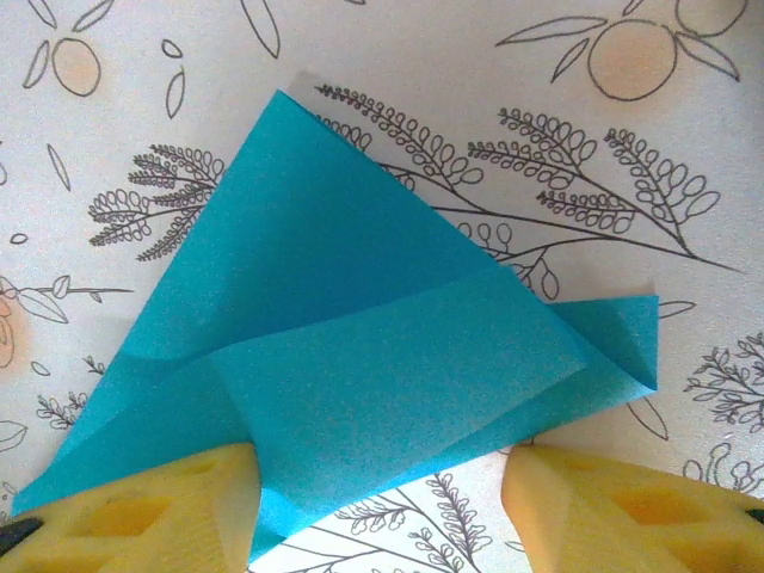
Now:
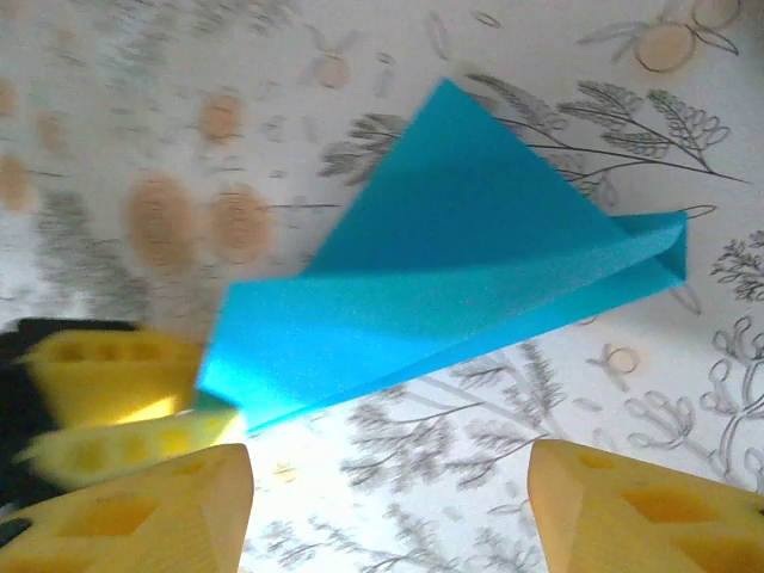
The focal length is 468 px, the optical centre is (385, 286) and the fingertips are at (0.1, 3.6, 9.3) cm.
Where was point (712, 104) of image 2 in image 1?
[697, 155]
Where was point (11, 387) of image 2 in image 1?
out of view
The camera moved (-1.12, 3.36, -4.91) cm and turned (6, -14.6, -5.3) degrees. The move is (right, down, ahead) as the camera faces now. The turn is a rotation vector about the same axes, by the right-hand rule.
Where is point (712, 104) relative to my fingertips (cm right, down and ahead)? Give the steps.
Match in image 1: (697, 155)
Lens distortion: small
Corrected for the turn = (697, 155) rotated by (-6, 14.6, 5.3) degrees = (911, 223)
Shift in x = 911 - 712 = 199 px
Pixels from centre = 911 - 385 = 526 px
Depth = (focal length * move right - pixels from centre * move ahead) / shift = (468 * (-1.12) - 526 * (-4.91)) / 199 = (-524.16 - (-2582.66)) / 199 = 2058.5 / 199 = 10.3 cm
Right of the camera = (x - centre x) * depth / focal length = (712 - 385) * 10.3 / 468 = 7.2 cm
Down from the camera = (y - centre y) * depth / focal length = (104 - 286) * 10.3 / 468 = -4.0 cm
Offset = (right, down, depth) - fingertips = (7.2, -4.0, 10.3) - (0.1, 3.6, 9.3) = (7.1, -7.6, 1.0) cm
Between the fingers? no
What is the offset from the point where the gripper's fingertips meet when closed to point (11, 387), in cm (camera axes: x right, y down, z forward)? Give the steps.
Match in image 1: out of view, so can't triangulate
Depth by eye ~ 14.2 cm
Right of the camera ~ -11.5 cm
Down from the camera ~ 3.1 cm
Offset = (right, down, depth) - fingertips = (-11.5, 3.1, 14.2) - (0.1, 3.6, 9.3) = (-11.6, -0.5, 4.9) cm
Between the fingers? no
